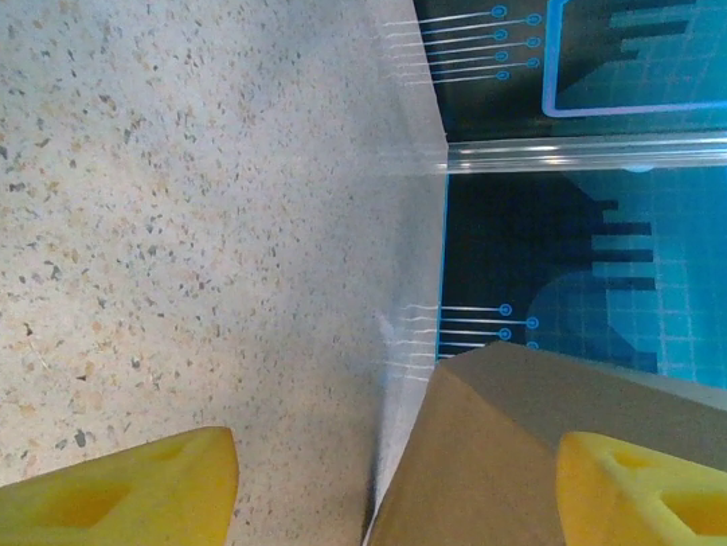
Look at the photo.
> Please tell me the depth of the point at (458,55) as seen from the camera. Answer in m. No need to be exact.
0.66
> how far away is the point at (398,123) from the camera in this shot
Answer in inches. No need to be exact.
19
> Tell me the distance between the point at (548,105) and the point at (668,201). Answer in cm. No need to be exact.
23
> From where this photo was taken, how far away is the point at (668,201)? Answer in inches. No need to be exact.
30
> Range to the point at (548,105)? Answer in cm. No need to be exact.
73
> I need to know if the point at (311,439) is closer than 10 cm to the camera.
nope
